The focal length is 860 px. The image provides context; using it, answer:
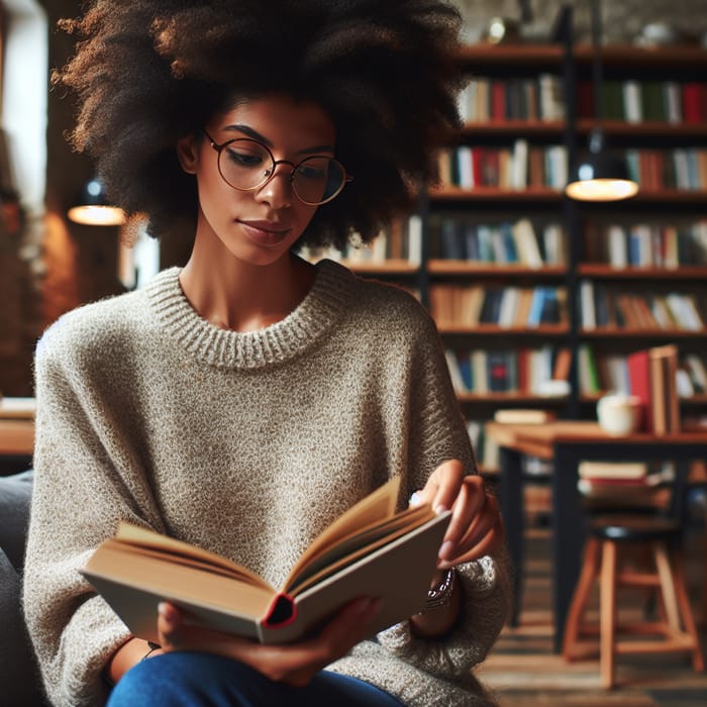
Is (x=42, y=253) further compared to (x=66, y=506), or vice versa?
(x=42, y=253)

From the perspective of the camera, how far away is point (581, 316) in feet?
16.3

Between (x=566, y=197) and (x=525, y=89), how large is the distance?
686 mm

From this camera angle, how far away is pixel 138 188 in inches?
46.5

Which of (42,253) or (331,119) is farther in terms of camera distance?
(42,253)

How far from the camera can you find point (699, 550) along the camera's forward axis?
484 cm

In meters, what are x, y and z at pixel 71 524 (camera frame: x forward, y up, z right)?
(1.00, -0.20, -0.33)

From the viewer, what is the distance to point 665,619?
3064 mm

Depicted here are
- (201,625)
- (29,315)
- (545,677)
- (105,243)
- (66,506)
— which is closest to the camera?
(201,625)

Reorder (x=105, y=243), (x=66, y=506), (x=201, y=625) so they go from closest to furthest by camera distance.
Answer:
1. (x=201, y=625)
2. (x=66, y=506)
3. (x=105, y=243)

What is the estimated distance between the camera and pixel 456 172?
501 centimetres

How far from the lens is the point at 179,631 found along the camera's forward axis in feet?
2.41

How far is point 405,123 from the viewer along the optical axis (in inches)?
45.1

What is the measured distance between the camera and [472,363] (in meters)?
5.00

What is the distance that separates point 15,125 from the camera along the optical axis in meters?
4.47

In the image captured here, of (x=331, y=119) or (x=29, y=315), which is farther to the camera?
(x=29, y=315)

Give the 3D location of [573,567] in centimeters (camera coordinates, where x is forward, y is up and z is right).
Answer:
(285, -71, 73)

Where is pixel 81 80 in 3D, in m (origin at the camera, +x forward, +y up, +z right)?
(1.13, 0.36, -0.36)

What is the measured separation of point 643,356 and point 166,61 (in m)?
2.36

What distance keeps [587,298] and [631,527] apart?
2.38m

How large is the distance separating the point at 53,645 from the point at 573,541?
2179 millimetres

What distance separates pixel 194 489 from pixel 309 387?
191mm

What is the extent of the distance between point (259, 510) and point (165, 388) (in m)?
0.19
